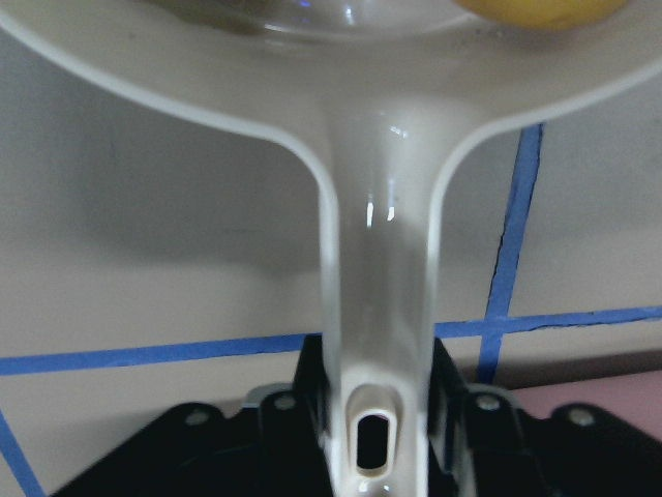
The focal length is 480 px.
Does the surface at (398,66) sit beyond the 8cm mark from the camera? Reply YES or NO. YES.
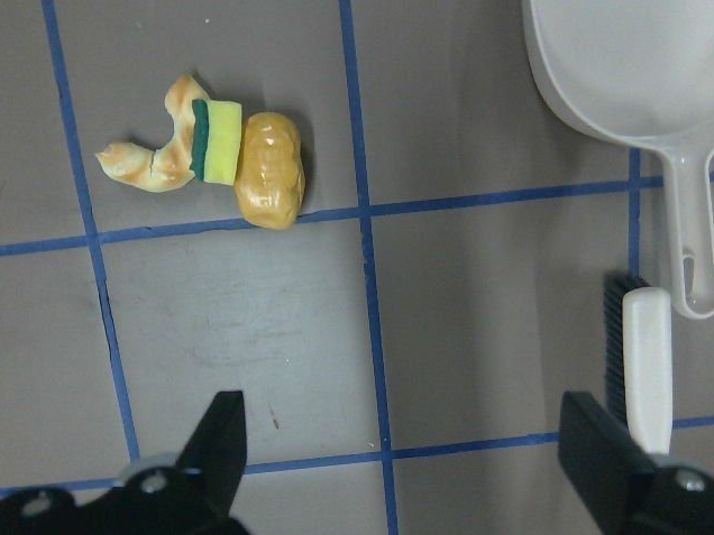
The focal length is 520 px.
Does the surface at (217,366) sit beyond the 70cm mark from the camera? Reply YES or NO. NO.
